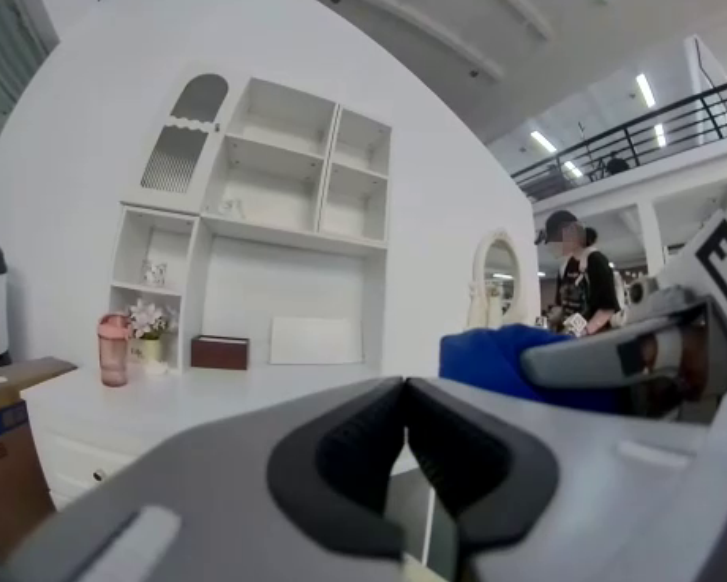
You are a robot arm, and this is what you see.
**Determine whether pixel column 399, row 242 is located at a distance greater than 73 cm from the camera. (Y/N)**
Y

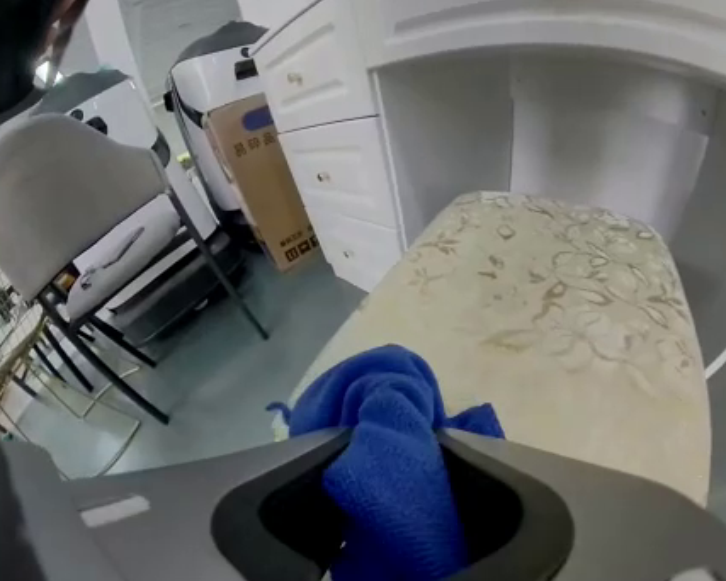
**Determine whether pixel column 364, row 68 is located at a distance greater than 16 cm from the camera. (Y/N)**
Y

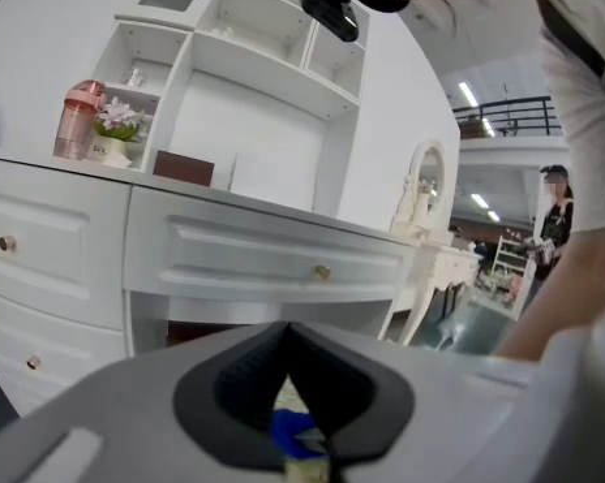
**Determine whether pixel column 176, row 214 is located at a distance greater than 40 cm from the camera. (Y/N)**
N

